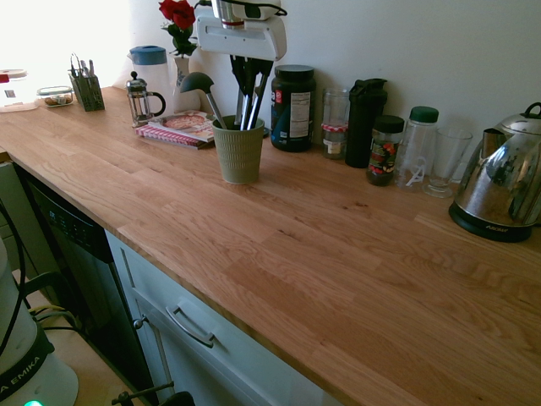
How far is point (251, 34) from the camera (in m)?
0.649
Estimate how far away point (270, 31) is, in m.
0.617
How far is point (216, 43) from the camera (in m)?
0.700
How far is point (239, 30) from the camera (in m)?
0.657
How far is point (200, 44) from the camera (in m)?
0.721
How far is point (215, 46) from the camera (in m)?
0.705
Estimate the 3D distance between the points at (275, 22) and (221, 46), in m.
0.138
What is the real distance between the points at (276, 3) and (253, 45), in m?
0.085
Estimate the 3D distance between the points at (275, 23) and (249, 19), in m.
0.049
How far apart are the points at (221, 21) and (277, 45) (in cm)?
12.9
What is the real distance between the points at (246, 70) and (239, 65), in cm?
1.8
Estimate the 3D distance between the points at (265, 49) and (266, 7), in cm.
7.6
